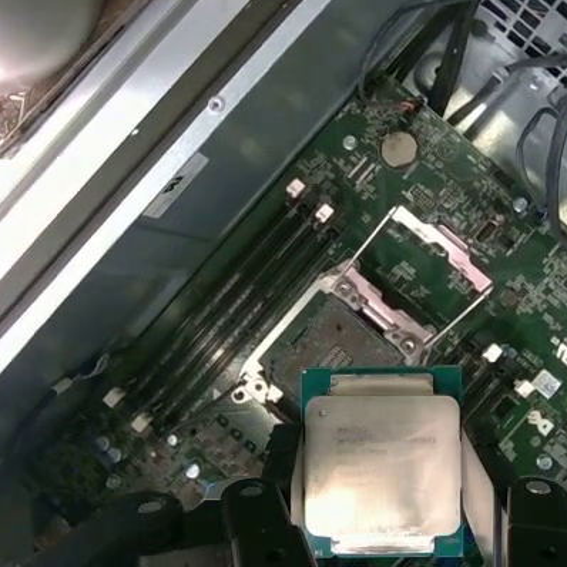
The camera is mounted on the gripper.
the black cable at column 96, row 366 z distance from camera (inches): 11
